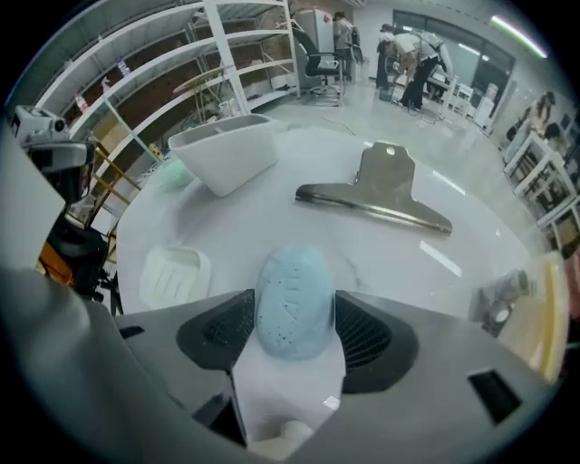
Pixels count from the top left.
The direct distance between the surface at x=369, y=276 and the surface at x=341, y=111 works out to 182 centimetres.
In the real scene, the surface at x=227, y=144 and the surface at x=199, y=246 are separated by 12 centimetres, point to point.
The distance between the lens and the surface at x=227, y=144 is 13 centimetres.
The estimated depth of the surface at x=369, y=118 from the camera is 109 centimetres.
